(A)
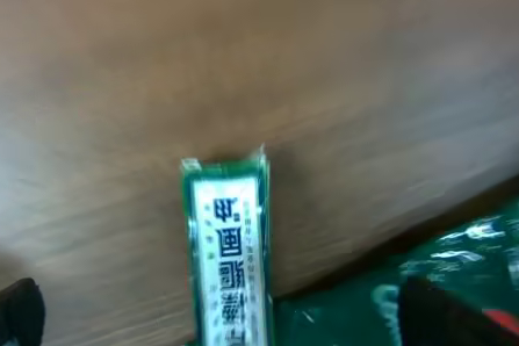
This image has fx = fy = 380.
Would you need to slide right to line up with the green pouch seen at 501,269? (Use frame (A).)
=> yes
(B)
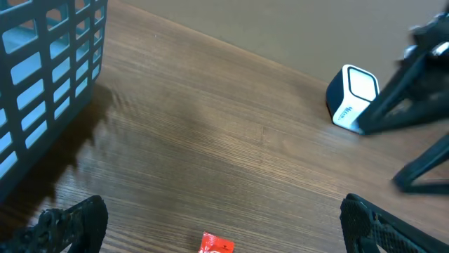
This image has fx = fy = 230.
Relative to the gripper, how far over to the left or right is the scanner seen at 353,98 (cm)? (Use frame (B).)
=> right 25.0 centimeters
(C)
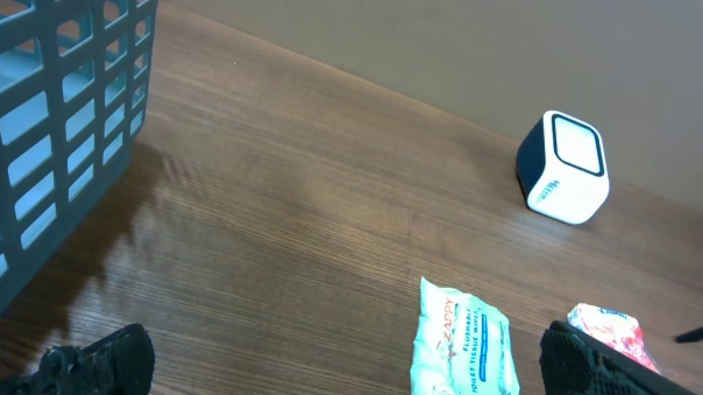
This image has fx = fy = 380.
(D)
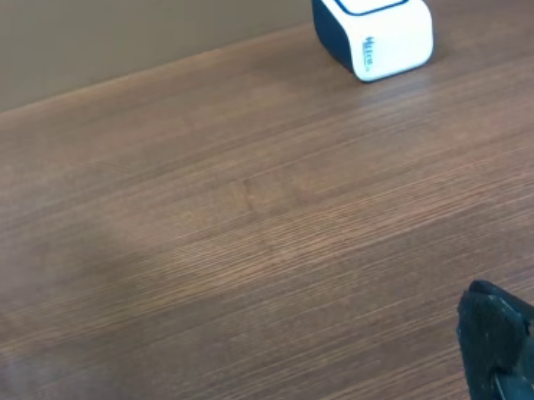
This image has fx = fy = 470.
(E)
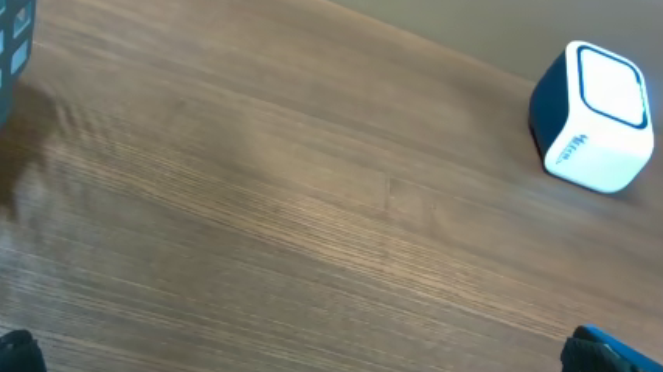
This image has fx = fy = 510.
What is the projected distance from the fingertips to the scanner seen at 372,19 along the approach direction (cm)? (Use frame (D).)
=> approximately 38.6 centimeters
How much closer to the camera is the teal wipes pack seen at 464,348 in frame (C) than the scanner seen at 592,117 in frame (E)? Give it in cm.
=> 18.5 centimeters
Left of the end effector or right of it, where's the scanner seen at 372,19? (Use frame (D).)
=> right
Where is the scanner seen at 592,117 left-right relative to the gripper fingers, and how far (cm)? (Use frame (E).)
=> right 25.1 centimeters
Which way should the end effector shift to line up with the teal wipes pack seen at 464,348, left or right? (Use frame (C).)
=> right
